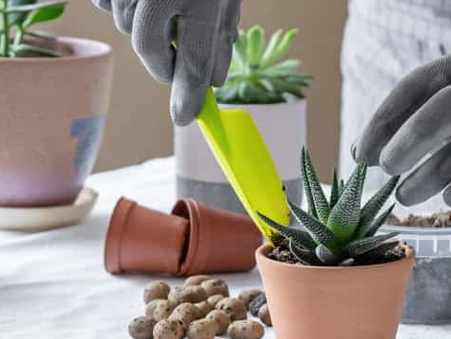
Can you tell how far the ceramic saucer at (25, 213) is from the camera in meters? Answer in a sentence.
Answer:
The ceramic saucer at (25, 213) lies at roughly 1.40 m from the camera.
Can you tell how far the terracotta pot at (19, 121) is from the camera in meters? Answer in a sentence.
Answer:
The terracotta pot at (19, 121) lies at roughly 1.40 m from the camera.
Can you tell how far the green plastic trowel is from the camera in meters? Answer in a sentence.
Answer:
The green plastic trowel lies at roughly 1.14 m from the camera.
